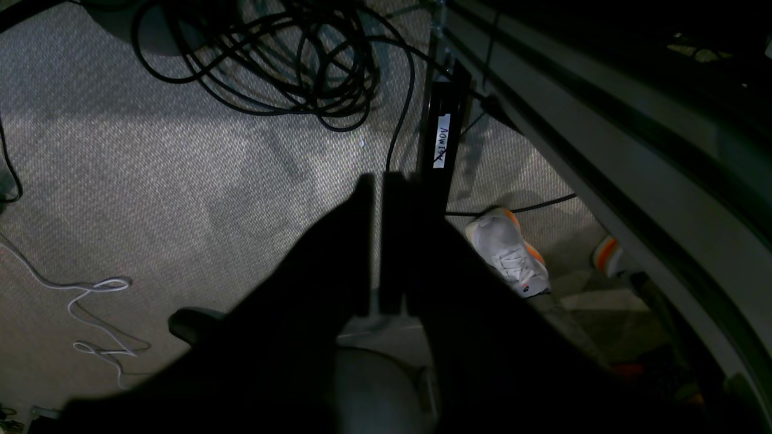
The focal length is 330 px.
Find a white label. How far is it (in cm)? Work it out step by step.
Position in the image: (443, 121)
Edges: (438, 167), (444, 114)
Span in the image = sqrt((444 - 438)**2 + (167 - 114)**2) = 53 px
Real span ~ 10.3 cm
Distance from the camera = focal length * real span / span in the image = 330 * 10.3 / 53 = 64.1 cm
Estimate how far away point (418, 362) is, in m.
1.35
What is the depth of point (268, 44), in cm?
56.0
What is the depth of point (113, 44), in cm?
55.6
